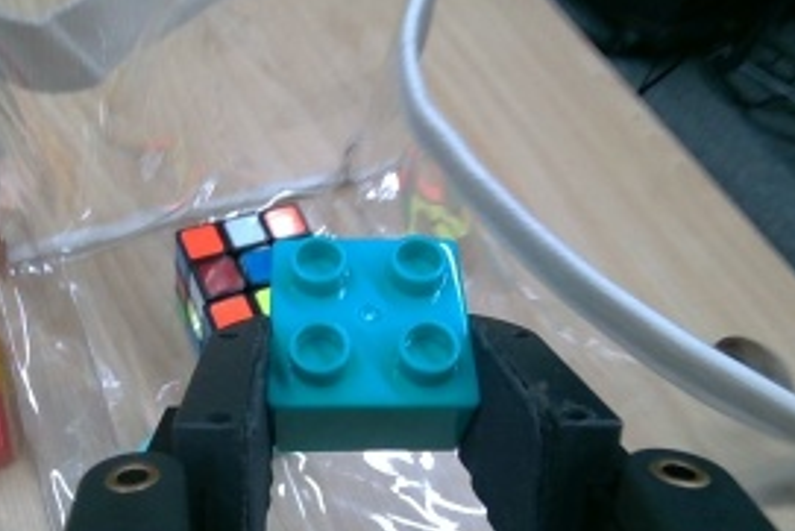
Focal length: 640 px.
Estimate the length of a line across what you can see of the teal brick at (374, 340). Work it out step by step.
Physical size: about 3.5 cm
Edges: (374, 239), (374, 450)
Apparent size = 450 - 239 = 211 px
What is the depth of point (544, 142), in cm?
41.7
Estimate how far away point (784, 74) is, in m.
1.676
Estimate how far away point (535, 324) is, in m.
0.345
